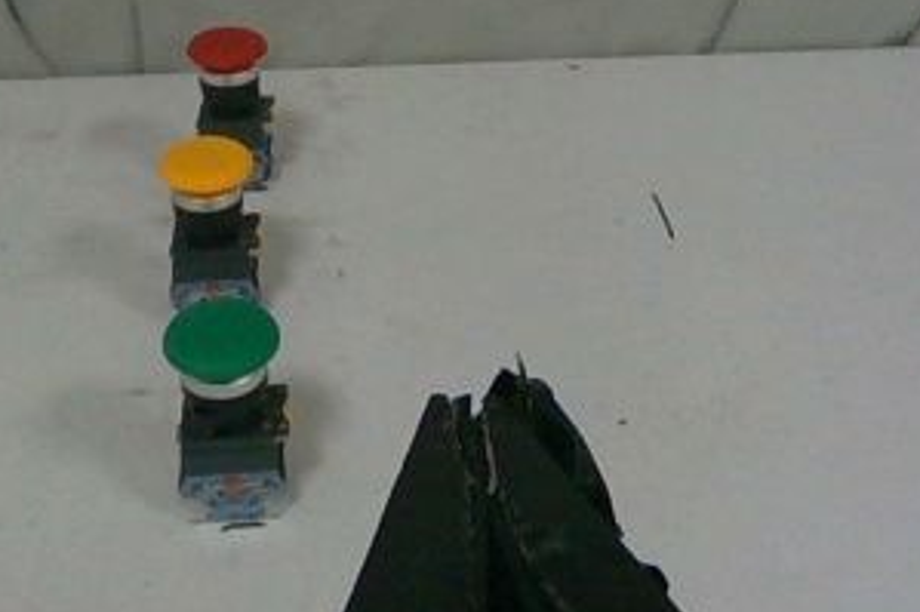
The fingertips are 0.268m off the tabletop.
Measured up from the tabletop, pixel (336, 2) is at 0.047m.
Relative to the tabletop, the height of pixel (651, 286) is 0.000m.
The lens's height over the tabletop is 0.340m.
